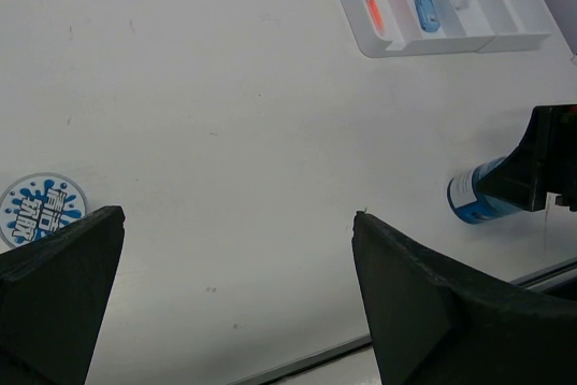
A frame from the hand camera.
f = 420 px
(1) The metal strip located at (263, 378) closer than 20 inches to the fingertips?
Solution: yes
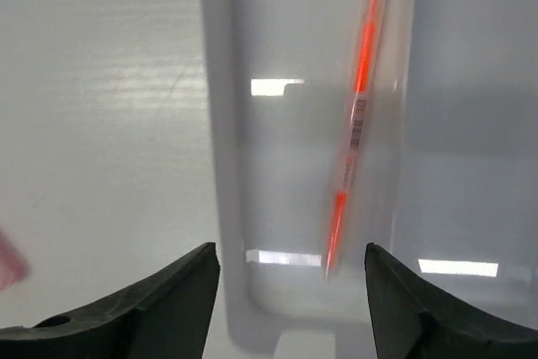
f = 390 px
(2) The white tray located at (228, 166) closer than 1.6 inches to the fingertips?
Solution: no
